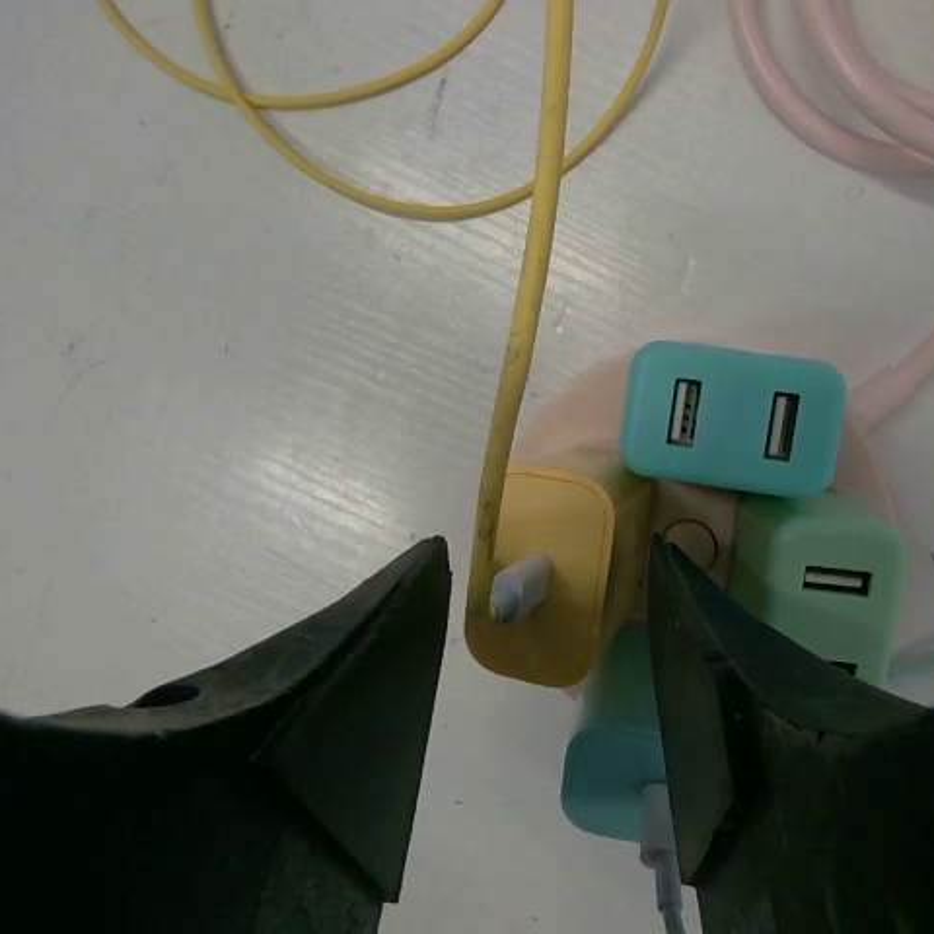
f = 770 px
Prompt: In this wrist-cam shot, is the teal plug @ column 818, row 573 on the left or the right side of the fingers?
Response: Looks like right.

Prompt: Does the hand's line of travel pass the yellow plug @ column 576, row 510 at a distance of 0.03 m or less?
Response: Yes.

